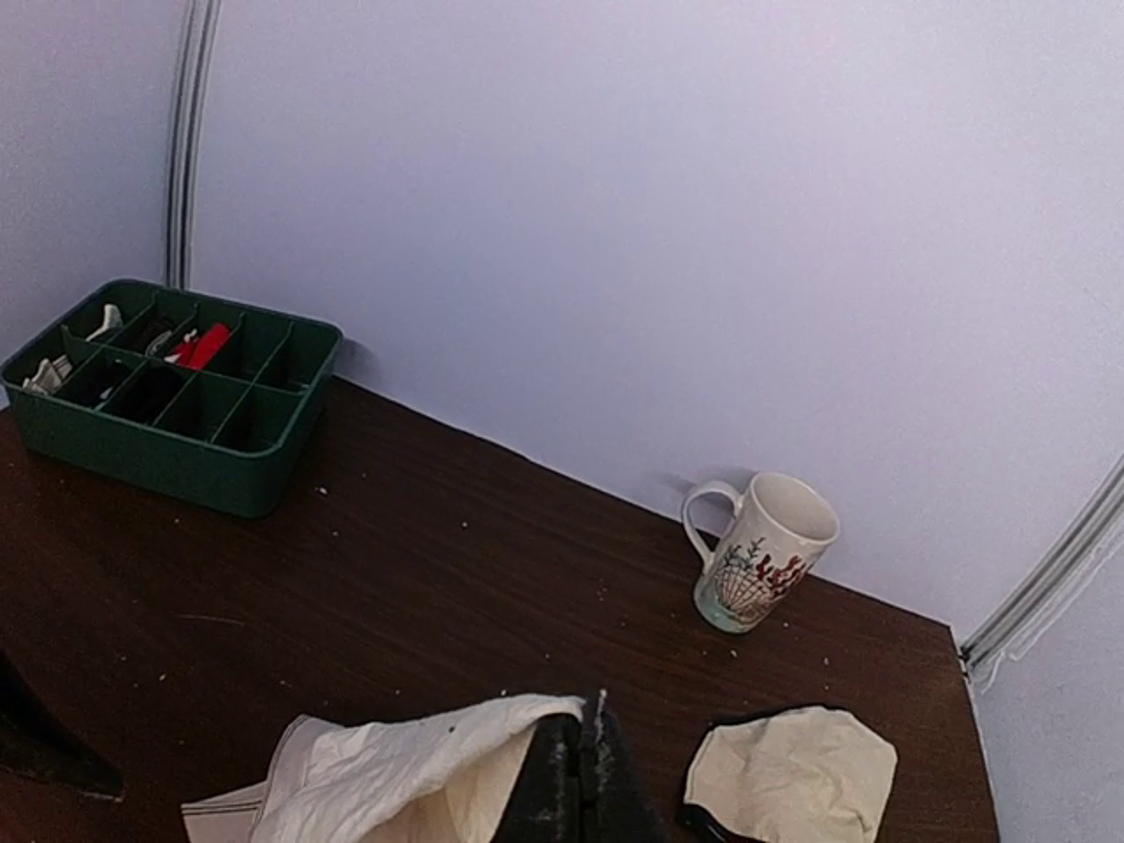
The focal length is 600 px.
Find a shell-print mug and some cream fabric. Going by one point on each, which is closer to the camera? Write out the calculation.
Shell-print mug: pixel (734, 587), depth ≈ 50.4 cm
Cream fabric: pixel (794, 777), depth ≈ 38.6 cm
Comparison: 38.6 < 50.4
Closer: cream fabric
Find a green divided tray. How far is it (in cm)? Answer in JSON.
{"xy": [213, 443], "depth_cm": 43.1}
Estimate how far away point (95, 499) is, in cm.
40.3
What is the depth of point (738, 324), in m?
0.547
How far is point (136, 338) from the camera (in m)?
0.521
